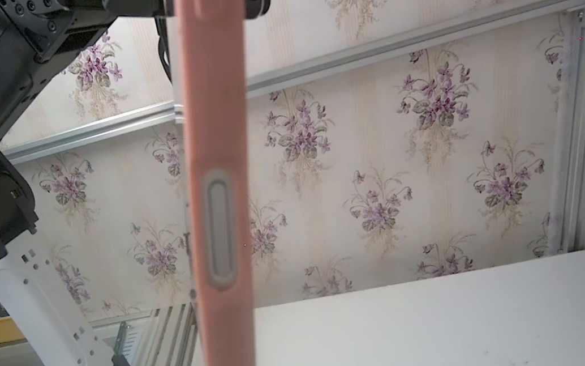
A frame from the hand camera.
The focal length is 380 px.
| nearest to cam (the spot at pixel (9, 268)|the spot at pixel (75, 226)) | The spot at pixel (9, 268). |
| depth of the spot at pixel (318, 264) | 79 cm. |
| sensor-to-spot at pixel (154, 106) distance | 62 cm. |
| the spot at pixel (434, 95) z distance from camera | 70 cm. |
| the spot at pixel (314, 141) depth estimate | 71 cm. |
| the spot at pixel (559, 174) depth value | 76 cm. |
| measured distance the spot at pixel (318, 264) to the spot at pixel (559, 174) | 44 cm. |
